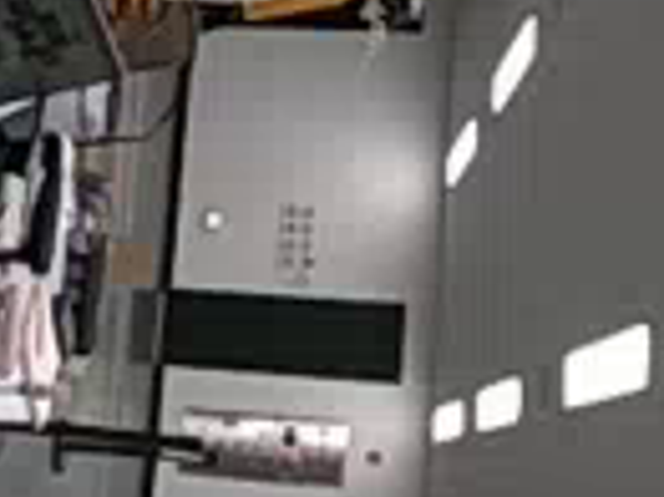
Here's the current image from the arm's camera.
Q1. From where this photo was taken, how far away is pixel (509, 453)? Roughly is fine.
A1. It's 713 cm away.

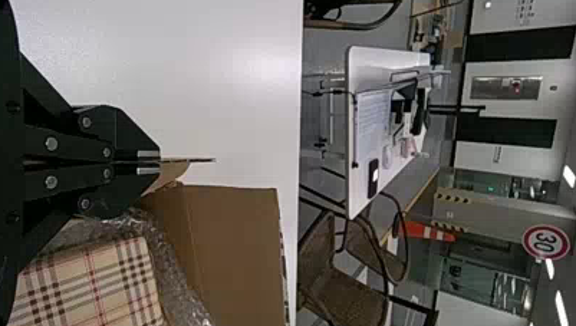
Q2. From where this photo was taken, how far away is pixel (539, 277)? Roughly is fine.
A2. It's 807 cm away.

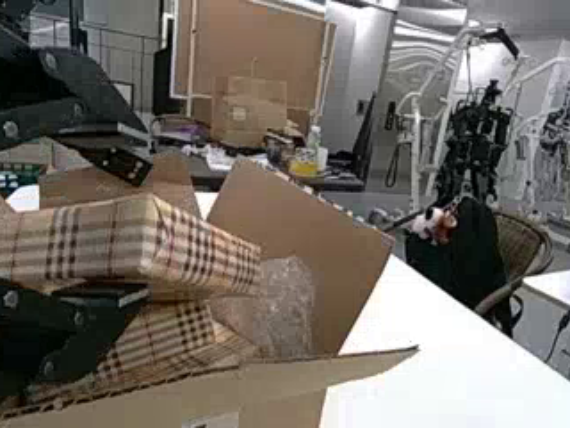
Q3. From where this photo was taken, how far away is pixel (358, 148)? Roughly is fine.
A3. It's 507 cm away.

